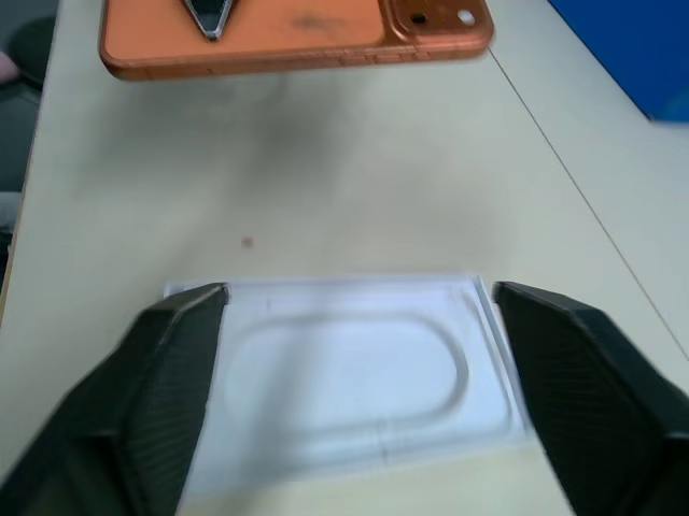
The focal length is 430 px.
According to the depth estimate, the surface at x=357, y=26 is 17 centimetres from the camera.
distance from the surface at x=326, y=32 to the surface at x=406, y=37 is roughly 3 centimetres
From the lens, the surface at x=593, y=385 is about 7 centimetres away.
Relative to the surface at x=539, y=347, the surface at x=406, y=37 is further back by 9 centimetres.
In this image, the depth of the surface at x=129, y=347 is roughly 6 centimetres.
